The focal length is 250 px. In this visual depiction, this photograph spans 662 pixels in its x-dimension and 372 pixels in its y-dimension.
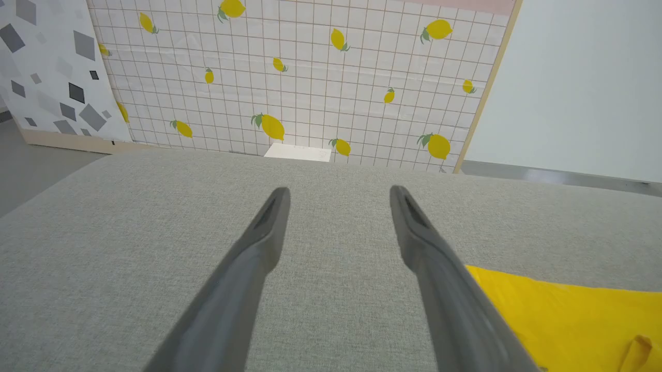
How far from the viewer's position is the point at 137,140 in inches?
38.59

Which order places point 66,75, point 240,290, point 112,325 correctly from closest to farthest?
point 240,290
point 112,325
point 66,75

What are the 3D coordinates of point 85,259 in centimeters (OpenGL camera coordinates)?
(-21.9, -7.4, -21.6)

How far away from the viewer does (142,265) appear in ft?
0.706

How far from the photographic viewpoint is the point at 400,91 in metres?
0.789

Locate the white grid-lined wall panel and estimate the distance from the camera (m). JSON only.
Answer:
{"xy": [310, 77], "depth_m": 0.791}

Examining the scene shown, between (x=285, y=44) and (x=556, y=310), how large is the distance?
2.653ft

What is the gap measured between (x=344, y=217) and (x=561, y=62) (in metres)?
1.077

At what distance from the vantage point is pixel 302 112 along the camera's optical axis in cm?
85.5

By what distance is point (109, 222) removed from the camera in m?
0.256

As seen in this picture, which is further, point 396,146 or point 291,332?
point 396,146

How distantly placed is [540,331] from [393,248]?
0.125m

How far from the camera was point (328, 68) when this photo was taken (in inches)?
30.41

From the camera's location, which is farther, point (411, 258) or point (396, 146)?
point (396, 146)

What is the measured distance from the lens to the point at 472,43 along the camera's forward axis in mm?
703

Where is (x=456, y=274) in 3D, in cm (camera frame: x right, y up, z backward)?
(3.3, -2.6, -6.6)

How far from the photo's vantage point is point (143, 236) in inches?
9.53

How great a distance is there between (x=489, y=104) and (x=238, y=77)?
90.9 cm
